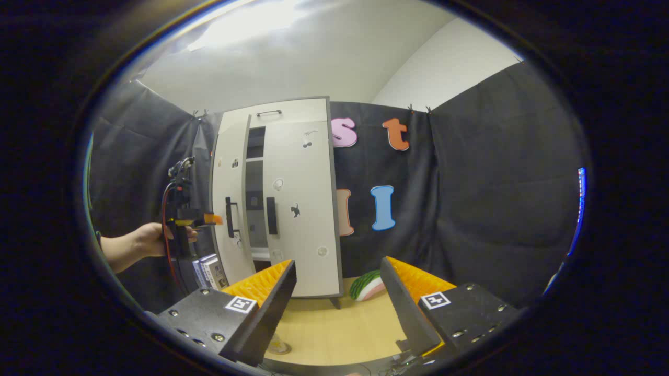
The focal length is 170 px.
Question: What is the distance between the camera and pixel column 235, row 288 (centimetres)?
Answer: ~8.3 centimetres.

Question: Estimate the extra distance from the camera to pixel column 204, row 191 compared with pixel column 220, row 197. In centimetres, please.
Answer: ~30.9 centimetres.

Question: From the camera, how far is pixel column 450, row 246 (centimetres)?
Answer: ~87.6 centimetres.

